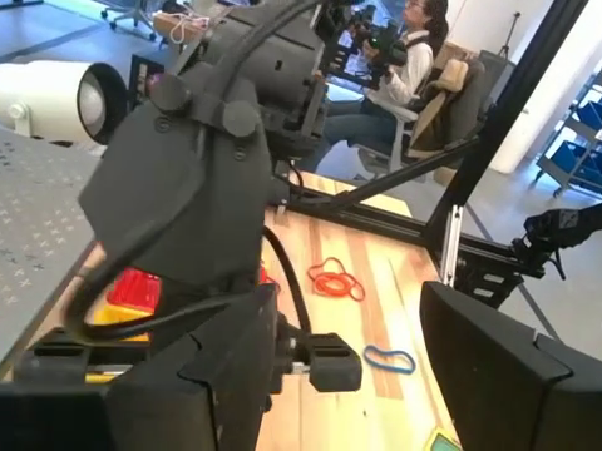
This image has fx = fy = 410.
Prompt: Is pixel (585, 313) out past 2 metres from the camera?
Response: Yep

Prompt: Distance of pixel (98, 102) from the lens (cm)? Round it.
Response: 58 centimetres

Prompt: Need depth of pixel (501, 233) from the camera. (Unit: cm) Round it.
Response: 307 centimetres

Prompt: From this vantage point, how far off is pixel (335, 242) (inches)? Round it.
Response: 28 inches

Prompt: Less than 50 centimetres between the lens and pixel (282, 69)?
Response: Yep

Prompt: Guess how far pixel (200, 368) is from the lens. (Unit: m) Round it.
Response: 0.06 metres

